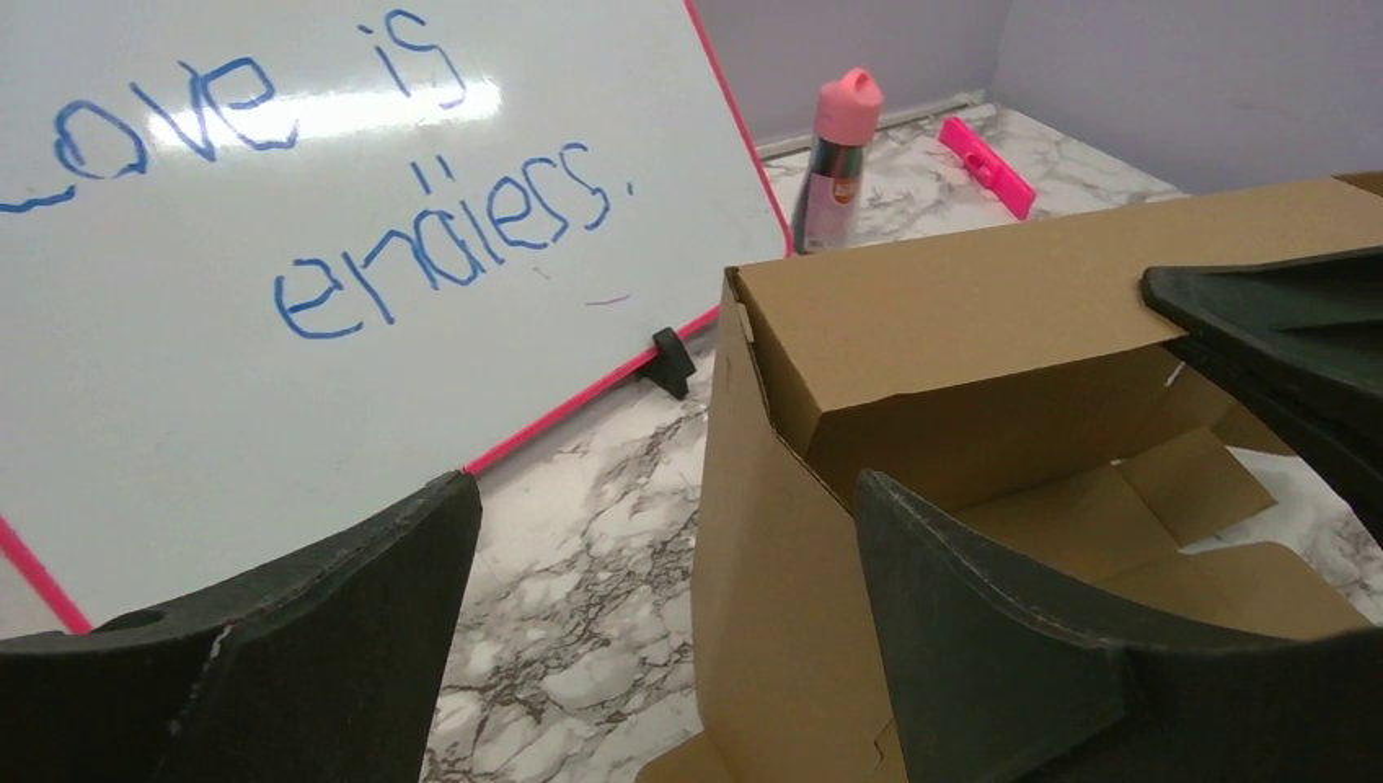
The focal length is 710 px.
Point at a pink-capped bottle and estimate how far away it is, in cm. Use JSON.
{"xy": [852, 97], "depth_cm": 45.5}
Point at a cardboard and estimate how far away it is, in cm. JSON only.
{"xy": [948, 359], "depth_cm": 18.9}
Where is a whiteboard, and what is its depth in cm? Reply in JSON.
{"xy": [372, 211], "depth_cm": 32.1}
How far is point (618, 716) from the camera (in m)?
0.288
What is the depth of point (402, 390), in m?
0.323
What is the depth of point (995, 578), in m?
0.089
